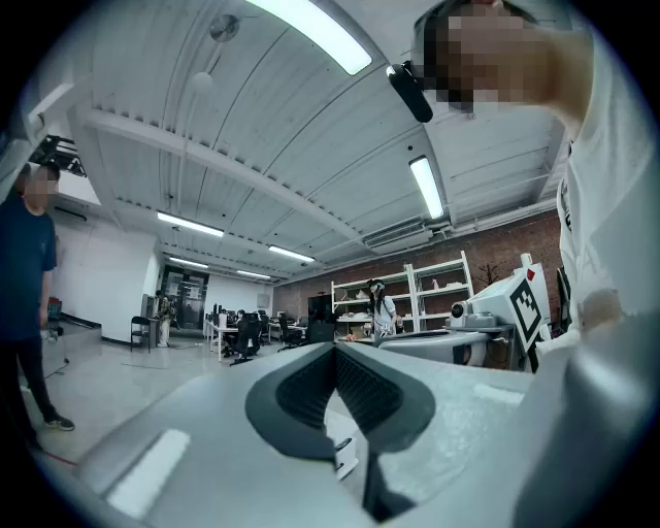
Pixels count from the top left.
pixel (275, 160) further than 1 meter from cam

yes

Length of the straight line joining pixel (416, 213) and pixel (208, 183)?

About 3.70 meters apart.

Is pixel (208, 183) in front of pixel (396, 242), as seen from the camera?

yes

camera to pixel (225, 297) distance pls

Roughly 5.08 meters.

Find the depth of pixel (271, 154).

I'd estimate 1.60 meters.

